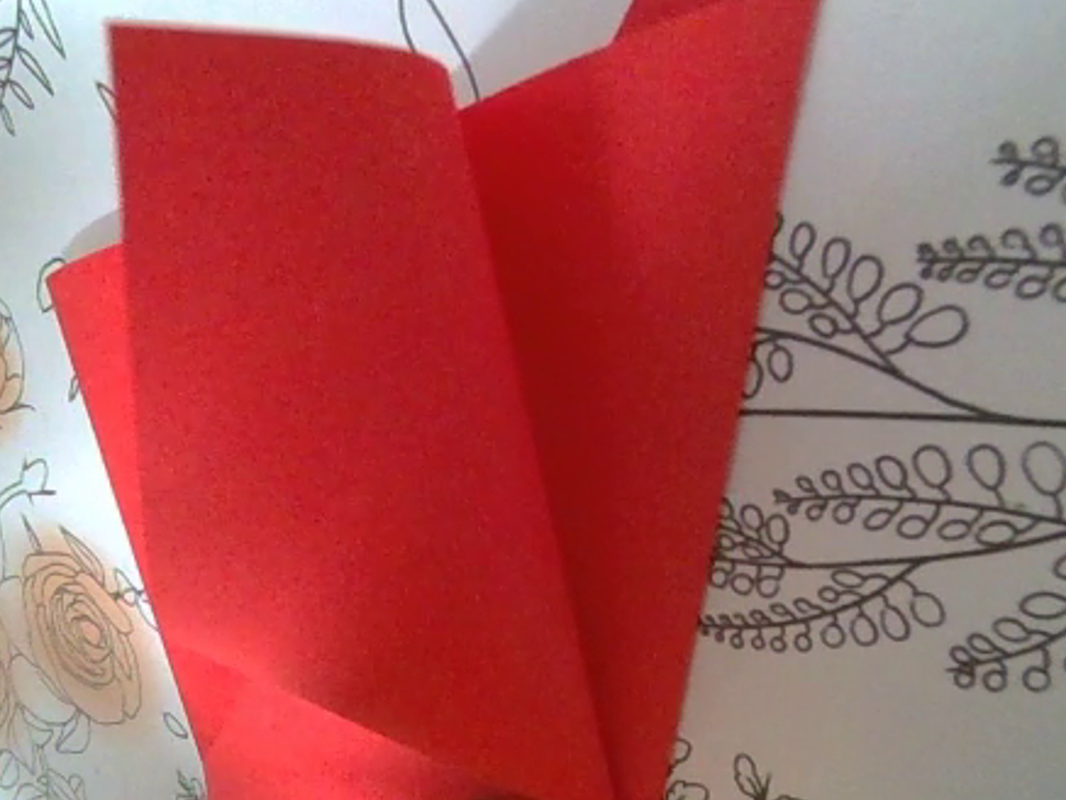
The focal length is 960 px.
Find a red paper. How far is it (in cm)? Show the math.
Pixel: (408, 352)
Edges: (427, 62), (527, 797)
Size in the image = √((527 − 427)² + (797 − 62)²) = 742 px
True size ≈ 5.9 cm
Depth = focal length × true size / size in the image = 960 × 5.9 / 742 = 7.6 cm
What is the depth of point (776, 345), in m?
0.064
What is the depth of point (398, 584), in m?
0.077
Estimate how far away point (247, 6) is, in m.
0.082
